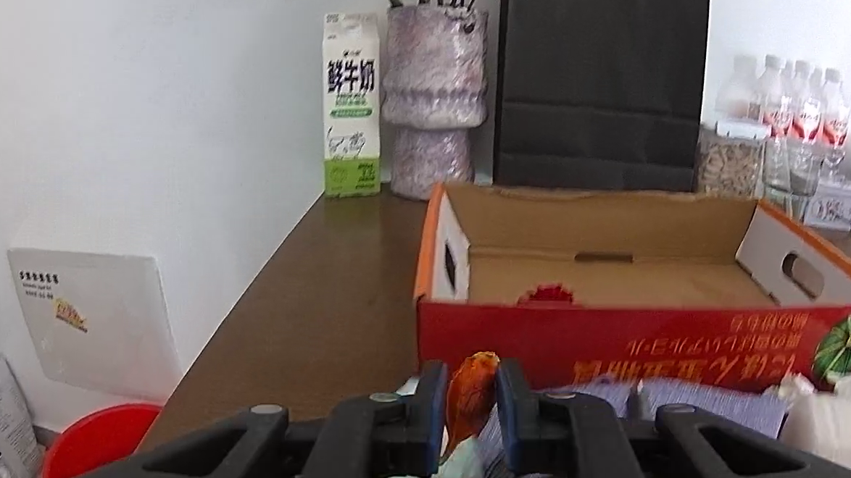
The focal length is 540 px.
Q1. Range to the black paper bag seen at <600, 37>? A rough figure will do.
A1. 24 inches

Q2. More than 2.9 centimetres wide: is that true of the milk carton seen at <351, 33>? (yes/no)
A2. yes

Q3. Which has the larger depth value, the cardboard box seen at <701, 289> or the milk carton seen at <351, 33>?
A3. the milk carton

